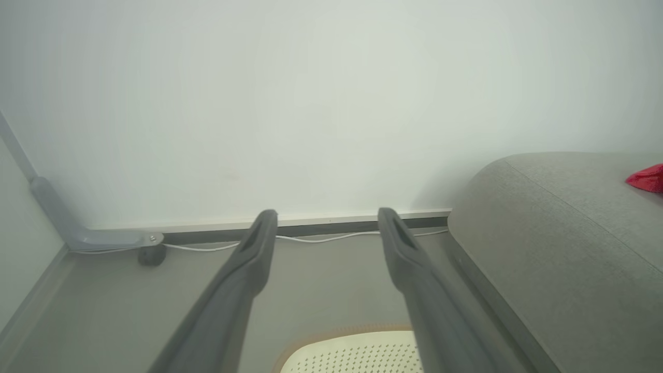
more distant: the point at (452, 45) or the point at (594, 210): The point at (452, 45)
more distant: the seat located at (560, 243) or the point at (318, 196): The point at (318, 196)
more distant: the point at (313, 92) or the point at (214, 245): The point at (214, 245)
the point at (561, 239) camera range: 41.2 centimeters
